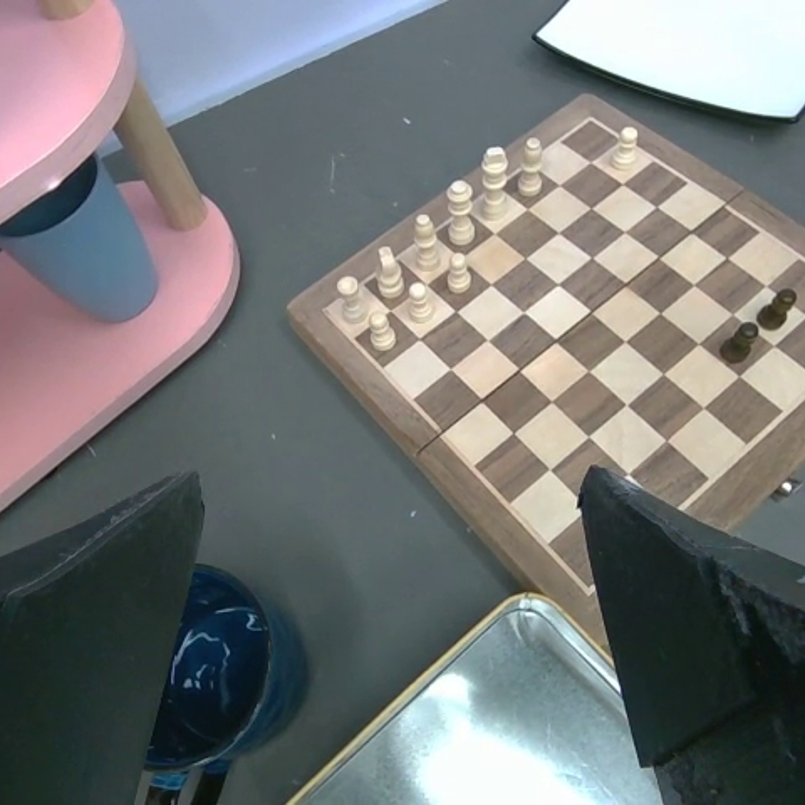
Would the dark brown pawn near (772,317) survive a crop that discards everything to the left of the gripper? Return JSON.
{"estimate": "yes"}
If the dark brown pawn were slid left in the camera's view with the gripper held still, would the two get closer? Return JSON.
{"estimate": "yes"}
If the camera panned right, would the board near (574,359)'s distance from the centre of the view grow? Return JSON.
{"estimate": "no"}
